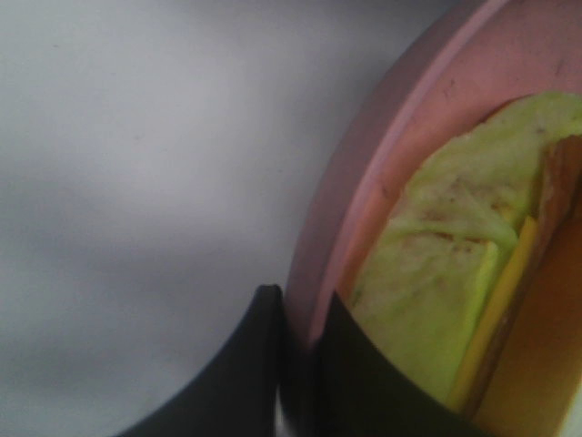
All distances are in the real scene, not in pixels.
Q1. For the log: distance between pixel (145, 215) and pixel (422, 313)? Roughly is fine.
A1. Around 14 cm, point to point.

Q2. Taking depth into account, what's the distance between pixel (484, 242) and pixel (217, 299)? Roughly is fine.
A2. Best guess: 16 cm.

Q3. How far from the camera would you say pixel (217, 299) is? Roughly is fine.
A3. Maybe 24 cm.

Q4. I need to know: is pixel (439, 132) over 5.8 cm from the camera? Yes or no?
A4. yes

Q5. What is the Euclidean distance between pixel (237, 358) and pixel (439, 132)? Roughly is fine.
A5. Somewhere around 8 cm.

